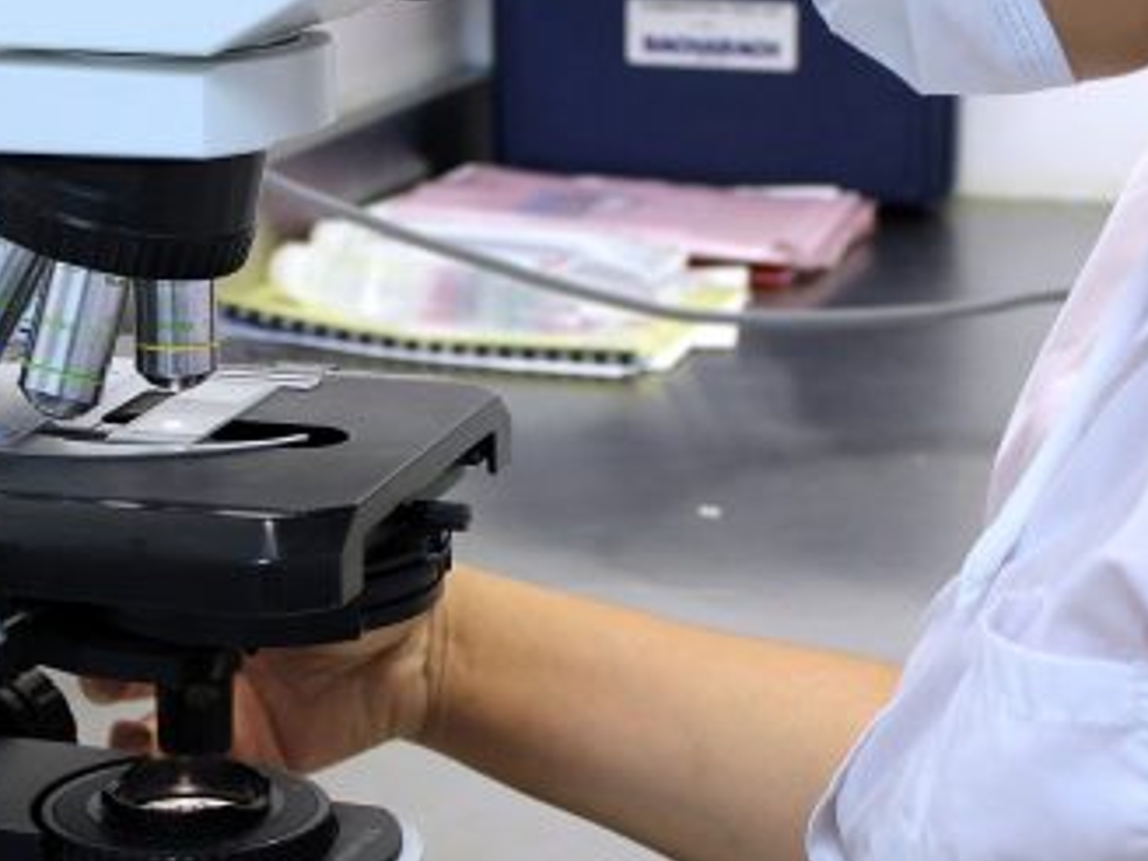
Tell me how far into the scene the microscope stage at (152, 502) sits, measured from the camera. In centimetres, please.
The camera is 112.3 cm from the microscope stage at (152, 502).
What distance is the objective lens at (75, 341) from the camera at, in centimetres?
Around 113.0 cm.
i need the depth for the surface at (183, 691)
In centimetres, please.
The surface at (183, 691) sits about 115.9 cm away.
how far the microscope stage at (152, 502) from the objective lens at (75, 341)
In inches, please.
Around 1.8 in.
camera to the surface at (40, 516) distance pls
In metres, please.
About 1.129 m from the camera.
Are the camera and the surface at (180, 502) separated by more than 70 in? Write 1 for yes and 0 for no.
0
